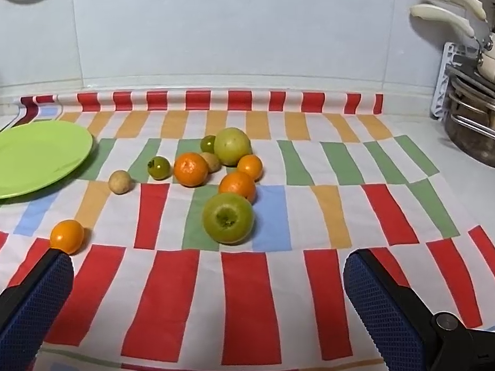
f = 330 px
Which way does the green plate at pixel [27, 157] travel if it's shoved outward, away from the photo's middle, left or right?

left

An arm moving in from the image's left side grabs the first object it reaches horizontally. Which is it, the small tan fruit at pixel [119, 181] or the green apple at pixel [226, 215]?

the small tan fruit

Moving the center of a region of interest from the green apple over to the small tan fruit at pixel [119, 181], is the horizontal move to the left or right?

left

